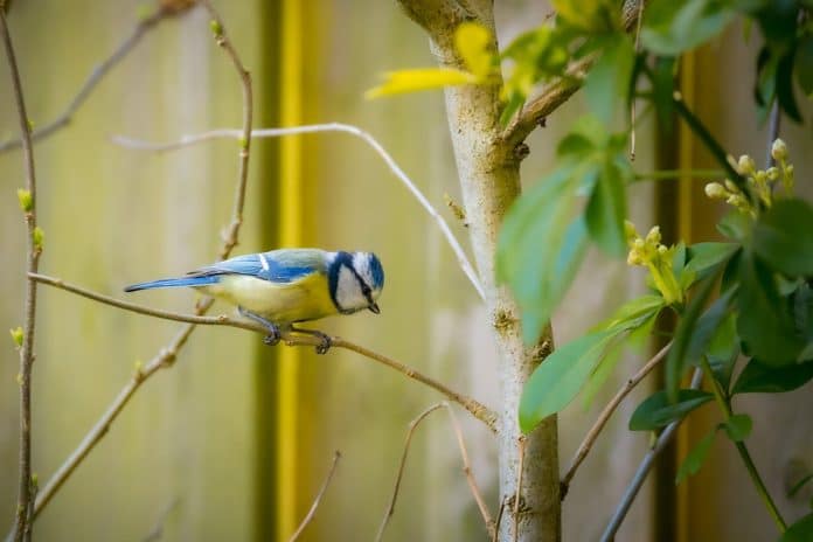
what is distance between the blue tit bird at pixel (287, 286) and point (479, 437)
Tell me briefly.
Somewhere around 157 millimeters.
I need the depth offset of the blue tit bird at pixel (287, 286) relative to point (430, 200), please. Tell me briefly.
-99 millimeters, approximately.
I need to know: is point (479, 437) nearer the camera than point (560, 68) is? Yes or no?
no
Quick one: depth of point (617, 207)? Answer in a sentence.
The depth is 365 millimeters.
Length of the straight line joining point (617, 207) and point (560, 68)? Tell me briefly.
Looks like 46 millimeters.
